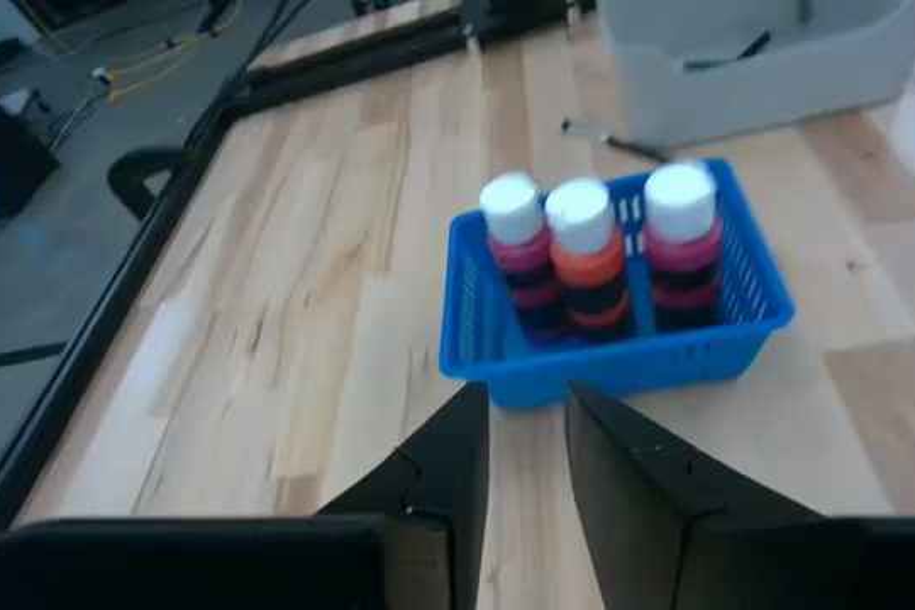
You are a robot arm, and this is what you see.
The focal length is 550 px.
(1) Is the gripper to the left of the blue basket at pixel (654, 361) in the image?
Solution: Yes.
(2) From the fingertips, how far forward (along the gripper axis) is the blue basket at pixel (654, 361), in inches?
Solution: 5.0
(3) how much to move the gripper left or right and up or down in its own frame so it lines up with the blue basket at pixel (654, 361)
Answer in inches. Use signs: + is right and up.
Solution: [2.6, -2.0]
